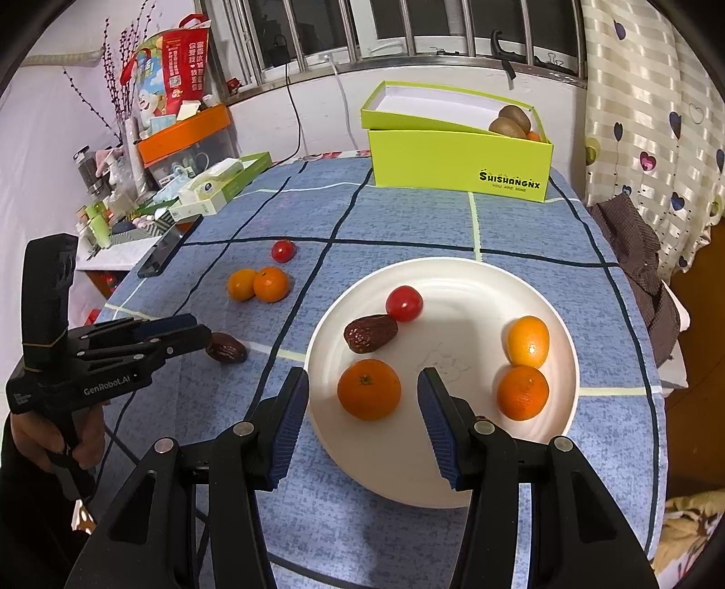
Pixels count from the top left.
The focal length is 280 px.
Which is the far one, the surface at (596, 324) or the surface at (385, 485)?
Answer:
The surface at (596, 324), it's more distant.
Which is the far one, the surface at (440, 412) or the surface at (144, 332)?
Answer:
The surface at (144, 332), it's more distant.
Which is the far one, the surface at (282, 170) or the surface at (416, 357)?
Answer:
The surface at (282, 170), it's more distant.
What distance is there between the surface at (375, 104) and the surface at (144, 332)?
Answer:
Close to 456mm.
What's the camera depth reading for the surface at (375, 104)?
Answer:
The depth is 377mm.
